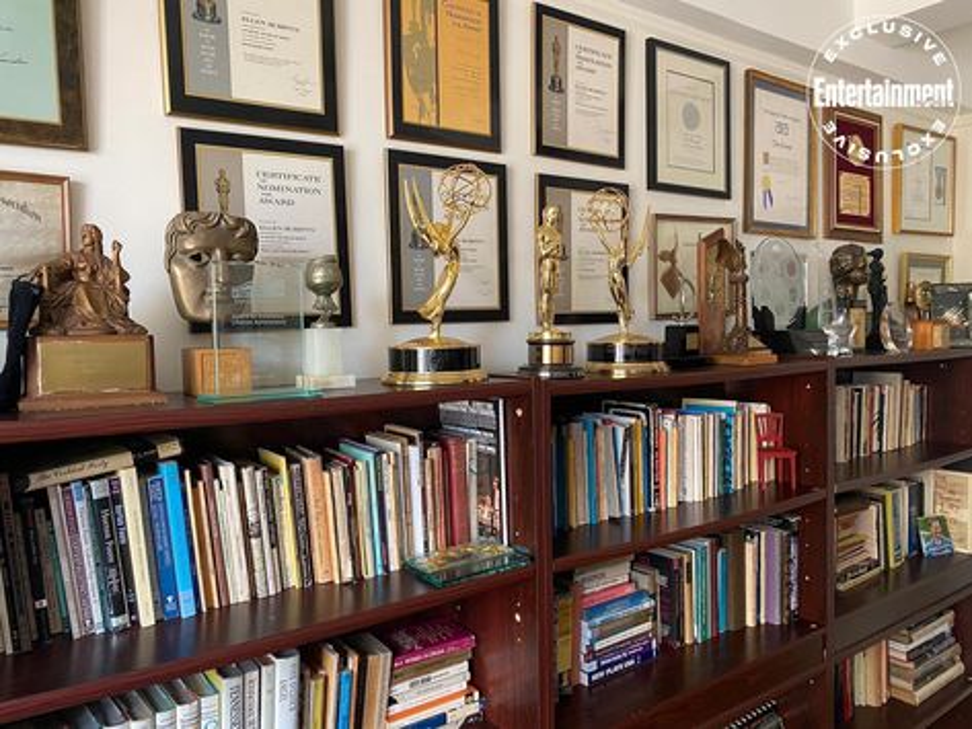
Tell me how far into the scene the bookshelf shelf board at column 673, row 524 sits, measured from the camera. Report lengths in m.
About 1.90 m from the camera.
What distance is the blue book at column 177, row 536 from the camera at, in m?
1.44 m from the camera.
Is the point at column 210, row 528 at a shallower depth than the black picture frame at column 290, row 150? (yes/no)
yes
